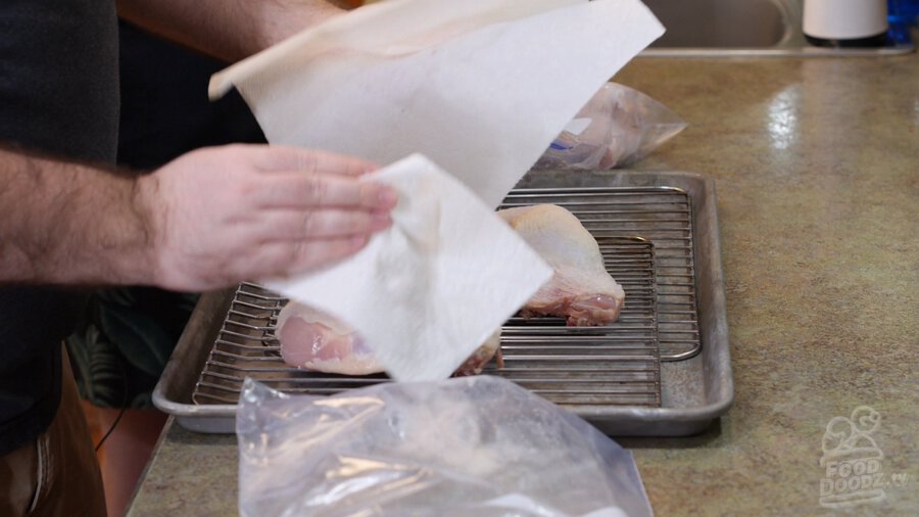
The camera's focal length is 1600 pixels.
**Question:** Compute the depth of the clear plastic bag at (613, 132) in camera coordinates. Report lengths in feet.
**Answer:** Approx. 5 ft

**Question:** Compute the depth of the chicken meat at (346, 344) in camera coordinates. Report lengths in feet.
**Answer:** Approx. 4 ft

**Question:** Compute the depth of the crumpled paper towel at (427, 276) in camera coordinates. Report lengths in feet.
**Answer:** Approx. 4 ft

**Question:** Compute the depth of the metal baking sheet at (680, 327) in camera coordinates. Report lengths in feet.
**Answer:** Approx. 4 ft

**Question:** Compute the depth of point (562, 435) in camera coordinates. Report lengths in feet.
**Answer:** Approx. 4 ft

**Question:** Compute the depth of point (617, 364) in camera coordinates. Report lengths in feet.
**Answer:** Approx. 4 ft

